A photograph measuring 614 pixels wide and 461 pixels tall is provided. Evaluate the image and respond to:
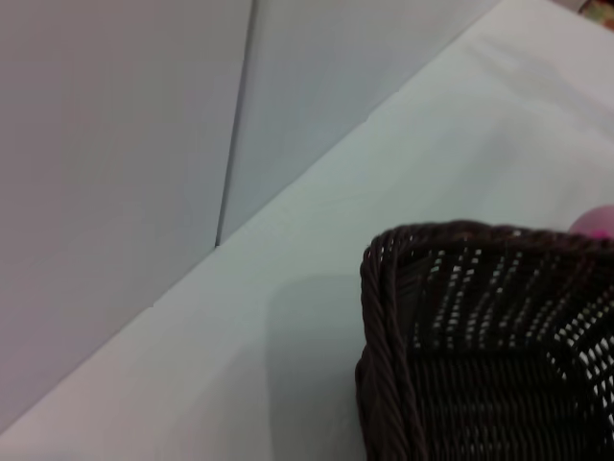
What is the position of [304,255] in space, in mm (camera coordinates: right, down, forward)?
(3, 16, 411)

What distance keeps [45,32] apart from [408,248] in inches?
7.52

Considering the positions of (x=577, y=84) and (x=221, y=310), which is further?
(x=577, y=84)

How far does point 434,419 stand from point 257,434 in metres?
0.10

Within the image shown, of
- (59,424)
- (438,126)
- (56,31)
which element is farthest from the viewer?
(438,126)

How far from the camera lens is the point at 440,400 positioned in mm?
353

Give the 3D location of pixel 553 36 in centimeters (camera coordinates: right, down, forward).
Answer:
(29.9, -23.3, 69.9)

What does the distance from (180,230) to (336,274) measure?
0.12 m

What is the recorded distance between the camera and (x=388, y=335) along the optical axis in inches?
10.37

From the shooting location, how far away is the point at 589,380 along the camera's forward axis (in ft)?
1.24

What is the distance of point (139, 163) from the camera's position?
261 millimetres

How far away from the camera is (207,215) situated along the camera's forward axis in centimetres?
35.7

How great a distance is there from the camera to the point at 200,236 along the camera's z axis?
1.203 feet

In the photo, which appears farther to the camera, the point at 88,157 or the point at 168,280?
the point at 168,280

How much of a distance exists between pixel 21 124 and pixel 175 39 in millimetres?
70

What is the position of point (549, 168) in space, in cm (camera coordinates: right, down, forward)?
(22.4, -5.8, 53.2)

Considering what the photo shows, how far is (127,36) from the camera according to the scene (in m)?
0.21

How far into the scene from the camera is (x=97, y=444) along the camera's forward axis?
11.97 inches

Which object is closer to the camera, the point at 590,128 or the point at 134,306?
the point at 134,306

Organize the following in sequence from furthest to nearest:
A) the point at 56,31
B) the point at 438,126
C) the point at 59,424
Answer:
the point at 438,126, the point at 59,424, the point at 56,31

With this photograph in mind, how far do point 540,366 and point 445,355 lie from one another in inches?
2.60

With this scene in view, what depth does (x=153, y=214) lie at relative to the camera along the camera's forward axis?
0.30 meters

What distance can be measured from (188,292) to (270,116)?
122 millimetres
